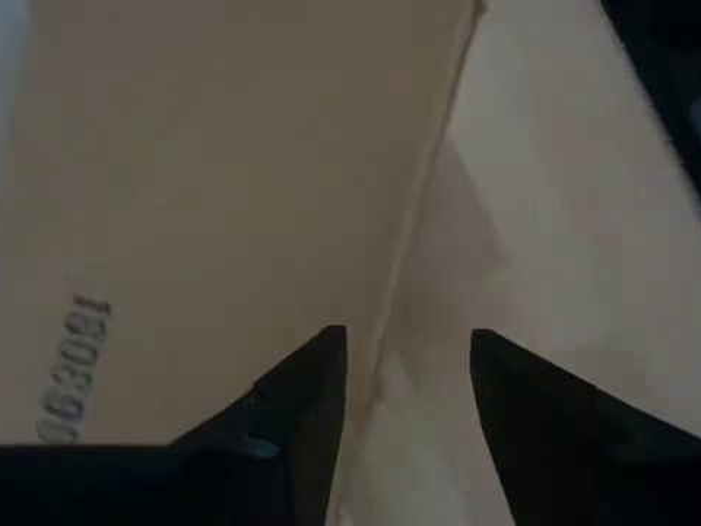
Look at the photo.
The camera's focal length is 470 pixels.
Say how much deeper point (498,190) sits than point (284,390). [centimetres] Number only. Answer: 22.4
How much more remote from the camera is point (530,234) than point (533,376)? [centimetres] Number only. Answer: 21.6
Distance between point (284,390) and point (456,211) please
[centimetres] Number only. Answer: 24.5
From point (579,57), how far is point (498,190)? [centimetres] Number only. Answer: 10.0
